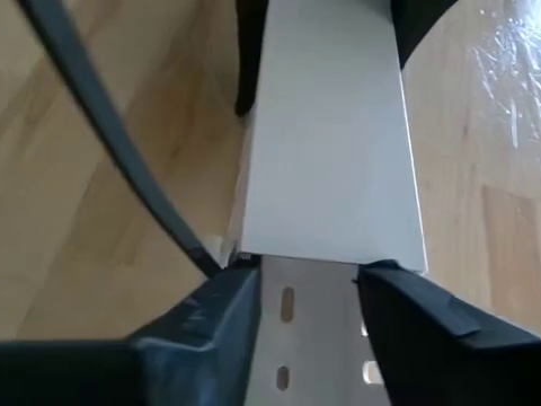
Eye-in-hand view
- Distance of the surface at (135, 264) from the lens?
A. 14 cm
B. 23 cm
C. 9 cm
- A
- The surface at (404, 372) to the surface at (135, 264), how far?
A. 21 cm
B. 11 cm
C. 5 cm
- B
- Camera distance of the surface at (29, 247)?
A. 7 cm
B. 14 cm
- B
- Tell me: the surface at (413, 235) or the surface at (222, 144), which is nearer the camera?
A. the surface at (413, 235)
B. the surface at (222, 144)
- A
